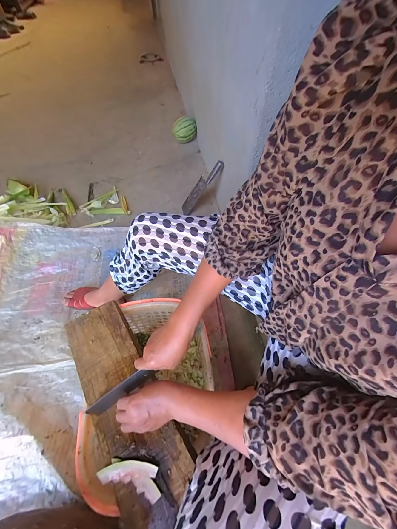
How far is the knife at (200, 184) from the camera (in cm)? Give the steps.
Edges: (221, 161), (182, 213)
Real span across the line of sight ≈ 31.3 cm
Span in the image = √((221 - 182)² + (213 - 161)²) = 65 px
Focal length ≈ 210 px
Depth = focal length × real span / span in the image = 210 × 31.3 / 65 = 101.1 cm
